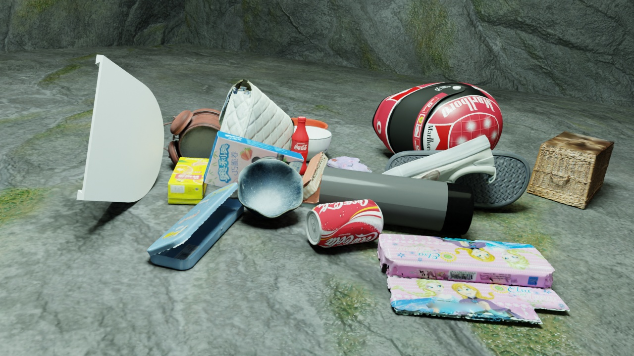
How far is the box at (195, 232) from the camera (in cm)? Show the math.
Endpoints: (151, 261), (237, 184)
Real size ~ 17.0 cm
Size in pixels = sqrt((237 - 151)**2 + (261 - 184)**2) = 115 px
Focal length ~ 450 px
Depth = focal length * real size / size in pixels = 450 * 17.0 / 115 = 66.5 cm
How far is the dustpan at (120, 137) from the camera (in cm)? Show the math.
Endpoints: (104, 56), (84, 201)
Real size ~ 23.2 cm
Size in pixels = sqrt((104 - 84)**2 + (201 - 56)**2) = 146 px
Depth = focal length * real size / size in pixels = 450 * 23.2 / 146 = 71.5 cm
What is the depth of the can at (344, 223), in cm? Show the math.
Endpoints: (305, 228), (383, 218)
Real size ~ 11.7 cm
Size in pixels = sqrt((383 - 305)**2 + (228 - 218)**2) = 79 px
Depth = focal length * real size / size in pixels = 450 * 11.7 / 79 = 66.6 cm
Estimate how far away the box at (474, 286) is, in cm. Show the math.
Endpoints: (381, 268), (552, 283)
Real size ~ 22.7 cm
Size in pixels = sqrt((552 - 381)**2 + (283 - 268)**2) = 172 px
Depth = focal length * real size / size in pixels = 450 * 22.7 / 172 = 59.4 cm
